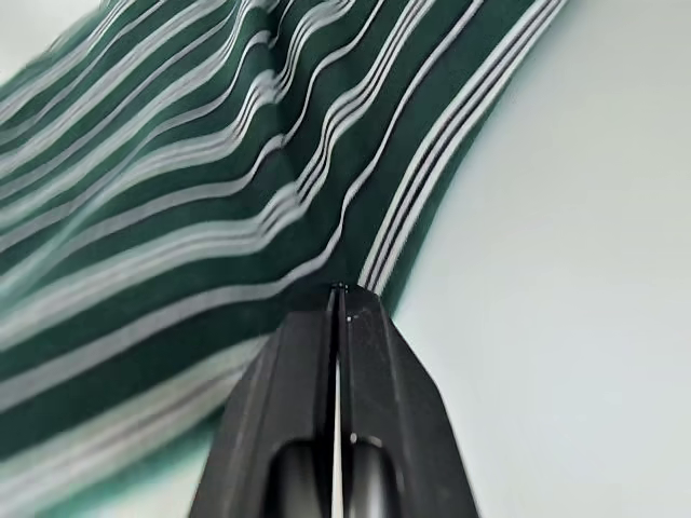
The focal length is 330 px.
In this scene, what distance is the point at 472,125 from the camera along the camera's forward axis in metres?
0.112

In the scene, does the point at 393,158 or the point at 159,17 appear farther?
the point at 159,17

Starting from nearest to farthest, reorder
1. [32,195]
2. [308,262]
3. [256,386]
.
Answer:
[256,386], [308,262], [32,195]

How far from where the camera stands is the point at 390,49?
11.7cm

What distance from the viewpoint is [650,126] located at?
0.112 meters

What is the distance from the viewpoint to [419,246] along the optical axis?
10.7 centimetres

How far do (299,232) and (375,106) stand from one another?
0.172 feet

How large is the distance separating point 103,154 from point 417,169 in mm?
141

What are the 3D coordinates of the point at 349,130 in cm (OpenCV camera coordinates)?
(0.0, -5.1, 11.3)

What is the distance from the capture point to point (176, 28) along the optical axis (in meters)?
0.159

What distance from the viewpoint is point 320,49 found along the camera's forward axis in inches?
4.85

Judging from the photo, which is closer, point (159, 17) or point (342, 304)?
point (342, 304)

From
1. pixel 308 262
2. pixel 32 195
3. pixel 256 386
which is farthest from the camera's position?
pixel 32 195

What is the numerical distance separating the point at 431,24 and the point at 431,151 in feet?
0.160

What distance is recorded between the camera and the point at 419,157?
4.30 inches

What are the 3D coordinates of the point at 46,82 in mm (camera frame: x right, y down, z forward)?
(-169, -110, 180)

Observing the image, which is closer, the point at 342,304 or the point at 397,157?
the point at 342,304

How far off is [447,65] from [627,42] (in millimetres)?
68

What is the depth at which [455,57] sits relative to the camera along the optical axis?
114 mm

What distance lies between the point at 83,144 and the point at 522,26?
0.196 m

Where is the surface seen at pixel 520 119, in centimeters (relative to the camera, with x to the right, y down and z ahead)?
(6.2, -5.7, 11.8)

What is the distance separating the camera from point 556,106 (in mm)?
118

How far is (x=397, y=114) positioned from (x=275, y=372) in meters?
0.095
